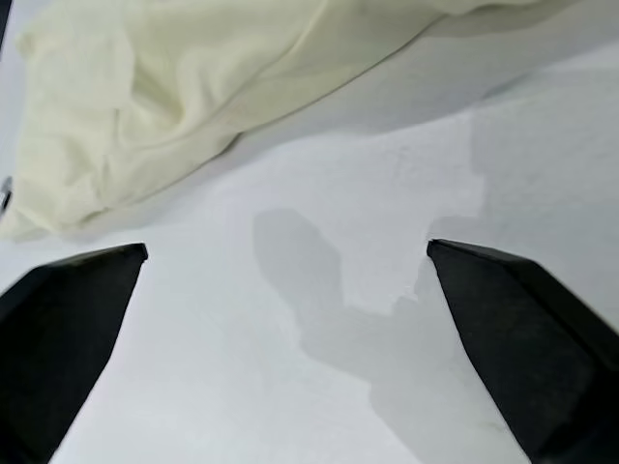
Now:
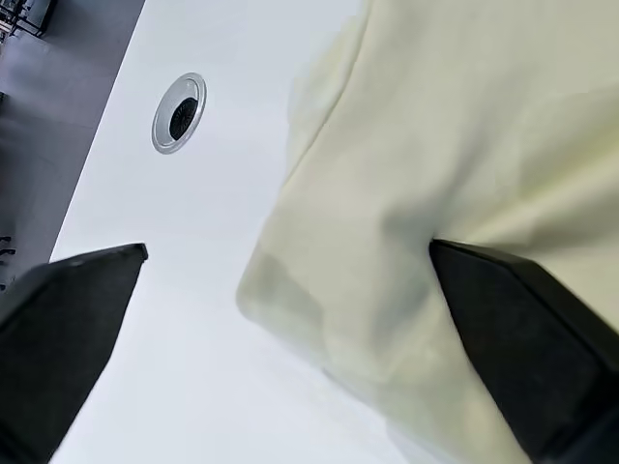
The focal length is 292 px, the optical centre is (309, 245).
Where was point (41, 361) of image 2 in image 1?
on the gripper
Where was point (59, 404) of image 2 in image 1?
on the gripper
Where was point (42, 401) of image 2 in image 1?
on the gripper
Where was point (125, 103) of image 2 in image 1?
out of view
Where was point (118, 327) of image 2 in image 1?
on the gripper
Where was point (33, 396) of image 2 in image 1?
on the gripper
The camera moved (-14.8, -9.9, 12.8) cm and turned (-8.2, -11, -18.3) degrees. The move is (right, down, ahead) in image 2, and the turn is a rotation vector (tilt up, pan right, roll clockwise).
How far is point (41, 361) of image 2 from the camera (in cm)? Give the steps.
Same point in image 1: it moves with the camera, so can't triangulate
Estimated depth ≈ 5.8 cm
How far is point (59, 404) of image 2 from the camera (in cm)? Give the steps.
Same point in image 1: it moves with the camera, so can't triangulate
Estimated depth ≈ 6.3 cm
